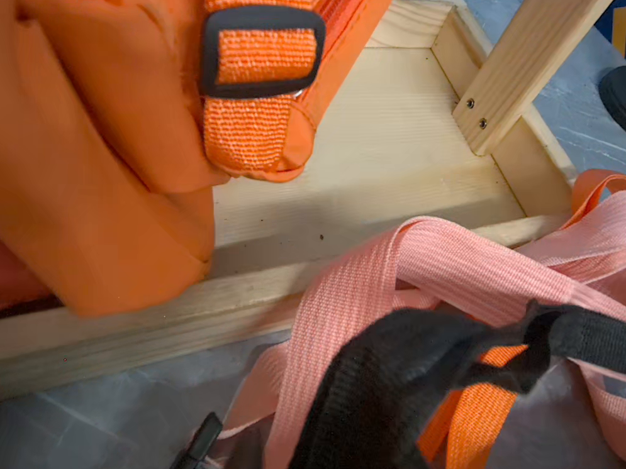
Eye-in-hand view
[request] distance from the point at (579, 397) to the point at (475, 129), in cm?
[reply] About 20.0 cm
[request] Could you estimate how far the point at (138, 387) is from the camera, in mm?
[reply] About 219 mm
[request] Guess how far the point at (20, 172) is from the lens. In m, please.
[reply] About 0.079 m
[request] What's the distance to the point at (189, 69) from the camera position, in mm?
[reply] About 102 mm
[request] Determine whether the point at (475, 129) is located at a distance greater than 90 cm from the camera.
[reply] No
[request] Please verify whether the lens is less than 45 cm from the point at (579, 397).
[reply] Yes
